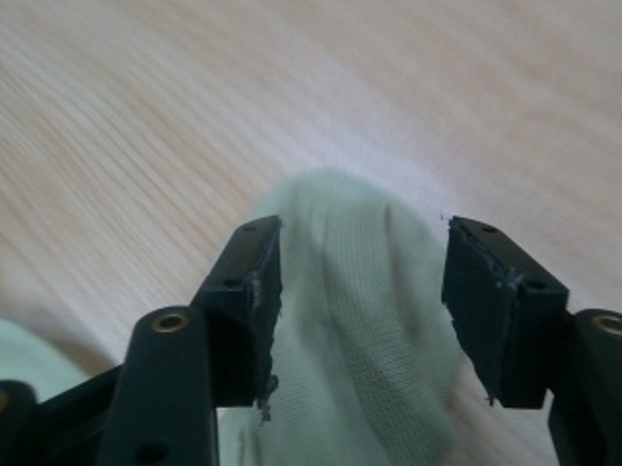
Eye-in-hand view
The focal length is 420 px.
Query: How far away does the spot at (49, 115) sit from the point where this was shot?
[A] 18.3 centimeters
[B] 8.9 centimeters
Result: [A]
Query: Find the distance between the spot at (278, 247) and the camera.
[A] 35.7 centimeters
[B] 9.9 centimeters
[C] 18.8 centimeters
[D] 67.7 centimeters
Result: [B]
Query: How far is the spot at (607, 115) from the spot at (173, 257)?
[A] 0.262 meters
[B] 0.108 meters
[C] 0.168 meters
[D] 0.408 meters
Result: [C]
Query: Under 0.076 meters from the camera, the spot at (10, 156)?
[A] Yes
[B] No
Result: [B]
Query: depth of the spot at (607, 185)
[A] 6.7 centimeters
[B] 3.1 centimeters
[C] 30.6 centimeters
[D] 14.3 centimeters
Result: [D]
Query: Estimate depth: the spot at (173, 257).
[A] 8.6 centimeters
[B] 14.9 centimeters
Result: [B]
